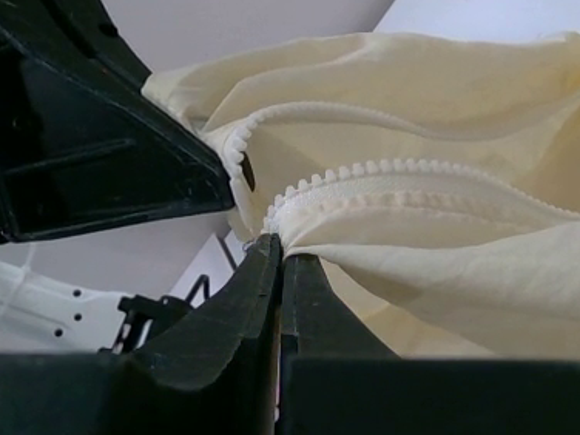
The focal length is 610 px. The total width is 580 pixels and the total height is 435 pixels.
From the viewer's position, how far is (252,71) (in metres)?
0.189

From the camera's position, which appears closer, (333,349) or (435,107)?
(333,349)

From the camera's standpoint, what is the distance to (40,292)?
20.60 inches

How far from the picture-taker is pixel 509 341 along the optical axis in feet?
0.494

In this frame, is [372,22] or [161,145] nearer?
[161,145]

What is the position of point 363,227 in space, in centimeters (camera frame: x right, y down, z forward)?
(1.8, 0.2, 14.5)

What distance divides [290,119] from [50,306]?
1.357ft

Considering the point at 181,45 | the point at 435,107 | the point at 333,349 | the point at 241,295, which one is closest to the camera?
the point at 333,349

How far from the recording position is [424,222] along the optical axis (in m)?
0.150

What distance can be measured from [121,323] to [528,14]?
1.523 ft

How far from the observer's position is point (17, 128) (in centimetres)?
19.8

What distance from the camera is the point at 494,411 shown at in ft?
0.106

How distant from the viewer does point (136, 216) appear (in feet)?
0.618

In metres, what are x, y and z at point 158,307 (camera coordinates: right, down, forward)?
(-0.115, 0.078, 0.539)

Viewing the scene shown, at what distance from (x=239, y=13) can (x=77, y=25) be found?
600mm

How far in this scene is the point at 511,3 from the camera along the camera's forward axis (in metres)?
0.580

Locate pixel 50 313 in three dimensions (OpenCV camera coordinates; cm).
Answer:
(-20.0, 8.0, 51.8)

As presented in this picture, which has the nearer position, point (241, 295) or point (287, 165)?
point (241, 295)

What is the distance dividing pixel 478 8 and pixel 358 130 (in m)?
0.511

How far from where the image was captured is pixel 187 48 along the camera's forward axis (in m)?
0.763

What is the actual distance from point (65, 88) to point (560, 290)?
15.2 cm

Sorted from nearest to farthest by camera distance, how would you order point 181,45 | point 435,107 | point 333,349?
point 333,349
point 435,107
point 181,45

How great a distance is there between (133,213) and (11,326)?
0.382 meters
